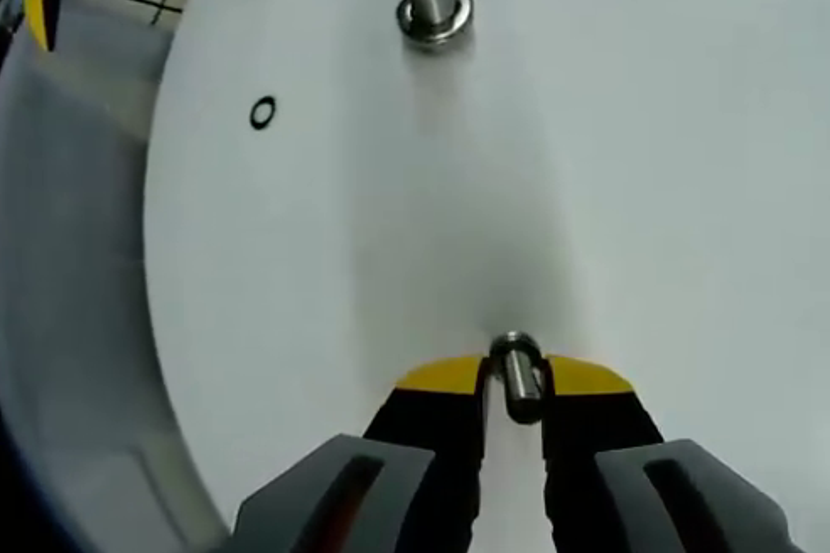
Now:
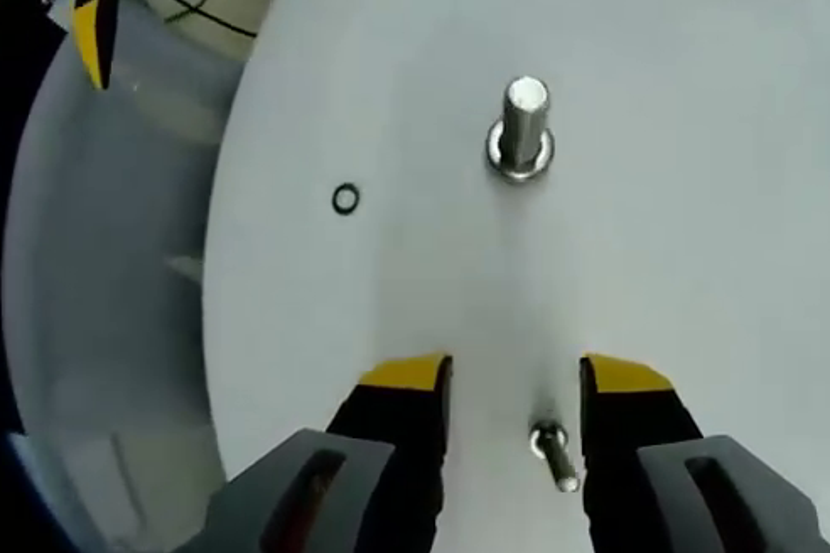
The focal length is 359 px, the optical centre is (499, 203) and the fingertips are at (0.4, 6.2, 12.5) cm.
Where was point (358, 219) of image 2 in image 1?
[276, 128]
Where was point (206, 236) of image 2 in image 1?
[145, 201]
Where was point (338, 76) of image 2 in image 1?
[258, 7]
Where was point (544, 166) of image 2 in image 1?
[463, 23]
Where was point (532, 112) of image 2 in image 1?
out of view
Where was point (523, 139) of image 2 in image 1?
out of view
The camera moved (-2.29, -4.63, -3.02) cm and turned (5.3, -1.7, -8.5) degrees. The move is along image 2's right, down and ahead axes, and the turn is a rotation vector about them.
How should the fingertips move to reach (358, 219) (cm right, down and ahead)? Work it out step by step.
Same point in image 1: (276, 128)
Lens distortion: too large to triangulate
Depth ~ 18.8 cm
Right of the camera ~ -7.8 cm
Down from the camera ~ 0.9 cm
From the fingertips = (right, down, depth) - fingertips = (-7.8, 0.9, 18.8) - (0.4, 6.2, 12.5) = (-8.2, -5.3, 6.3) cm
Between the fingers? no
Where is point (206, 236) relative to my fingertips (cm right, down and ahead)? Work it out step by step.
Same point in image 1: (145, 201)
Lens distortion: too large to triangulate
Depth ~ 18.3 cm
Right of the camera ~ -19.9 cm
Down from the camera ~ 2.2 cm
From the fingertips = (right, down, depth) - fingertips = (-19.9, 2.2, 18.3) - (0.4, 6.2, 12.5) = (-20.3, -4.0, 5.8) cm
Between the fingers? no
